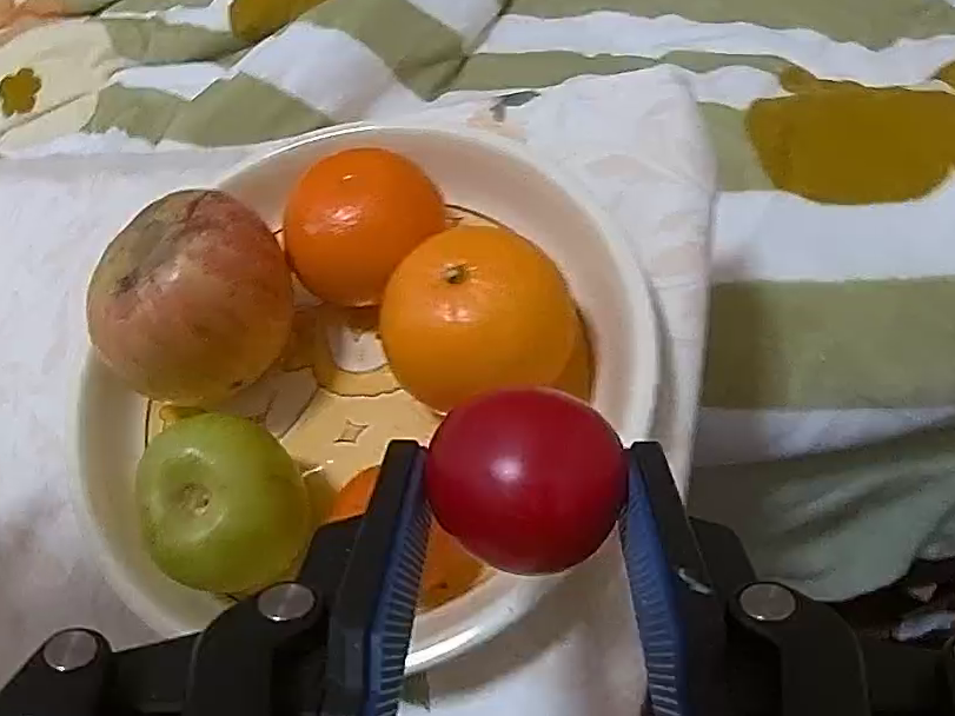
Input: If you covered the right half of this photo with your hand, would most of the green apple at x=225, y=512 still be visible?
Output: Yes.
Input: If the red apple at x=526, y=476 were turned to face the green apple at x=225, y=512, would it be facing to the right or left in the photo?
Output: Left.
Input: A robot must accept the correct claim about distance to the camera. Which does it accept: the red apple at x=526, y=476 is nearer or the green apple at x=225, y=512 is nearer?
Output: The red apple is nearer.
